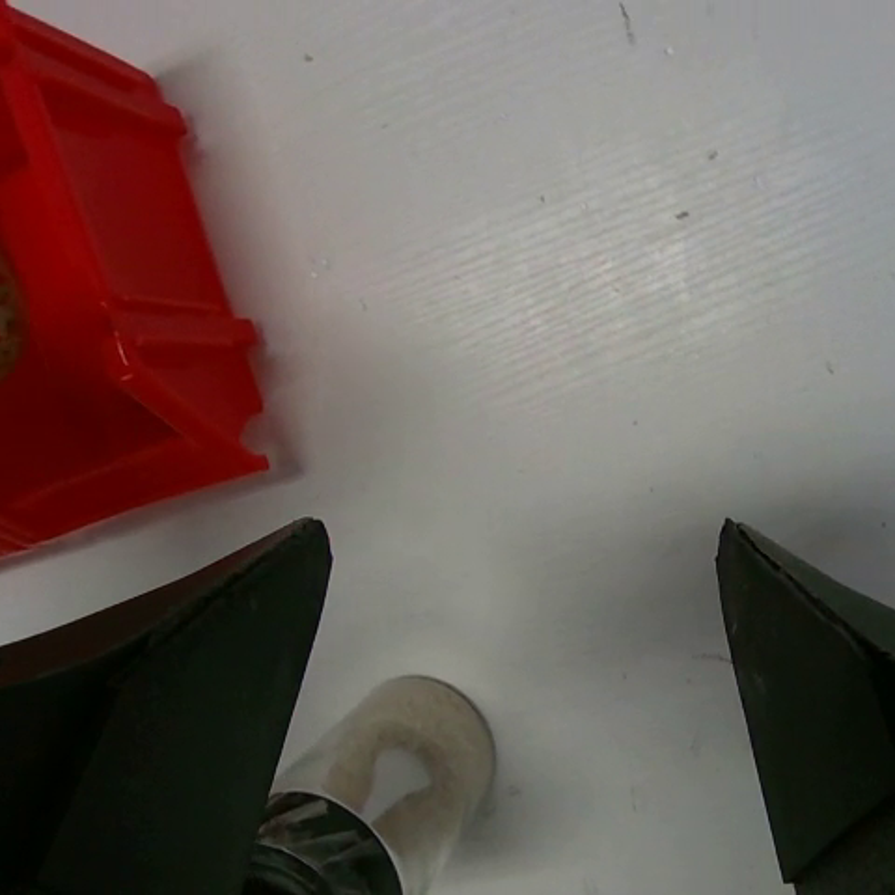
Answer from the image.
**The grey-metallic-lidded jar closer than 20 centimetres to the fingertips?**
yes

